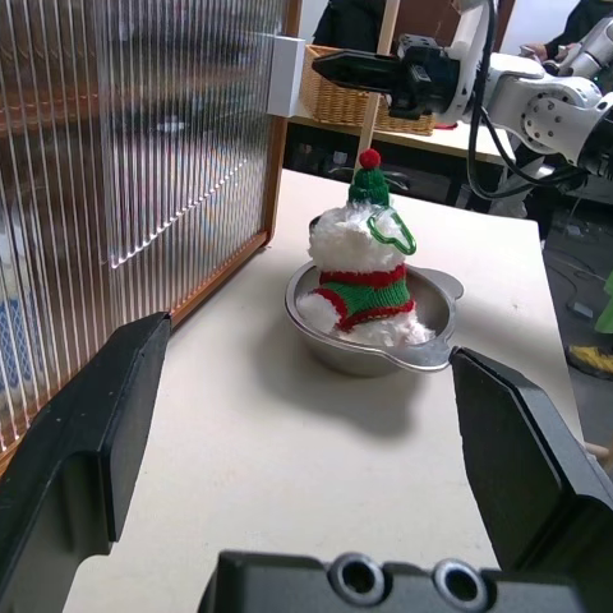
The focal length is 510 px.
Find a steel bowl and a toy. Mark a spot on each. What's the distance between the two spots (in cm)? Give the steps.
Steel bowl: pixel (437, 290), depth ≈ 36.0 cm
Toy: pixel (363, 303), depth ≈ 33.5 cm
Gap in the image plane ≈ 5.8 cm
Depth gap = 36.0 − 33.5 = 2.5 cm
Distance = √(gap in the image plane² + depth gap²) = √(5.8² + 2.5²) = 6.3 cm
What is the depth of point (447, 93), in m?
0.380
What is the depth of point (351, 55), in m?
0.392
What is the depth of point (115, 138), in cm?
22.8
